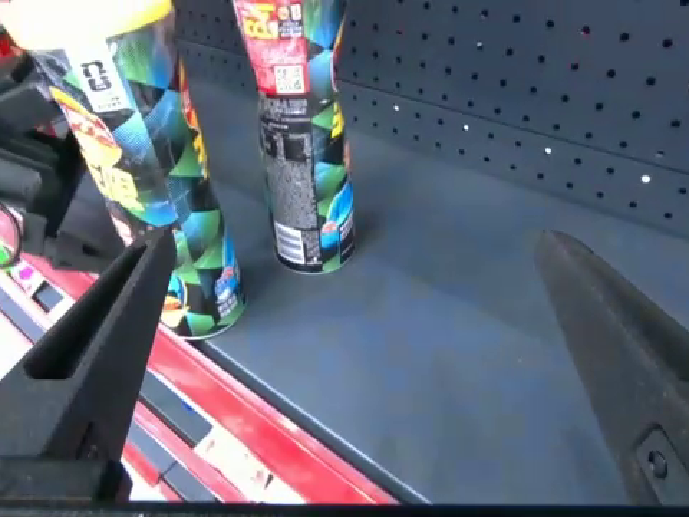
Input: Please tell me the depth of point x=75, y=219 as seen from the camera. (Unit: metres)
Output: 0.407 m.
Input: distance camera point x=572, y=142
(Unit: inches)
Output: 15.1 in.
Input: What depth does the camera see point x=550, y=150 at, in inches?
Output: 15.7 in.
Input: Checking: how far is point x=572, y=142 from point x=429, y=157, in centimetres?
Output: 12.8 cm.
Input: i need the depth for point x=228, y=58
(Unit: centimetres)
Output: 57.2 cm.
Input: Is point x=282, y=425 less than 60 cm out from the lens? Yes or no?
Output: Yes.
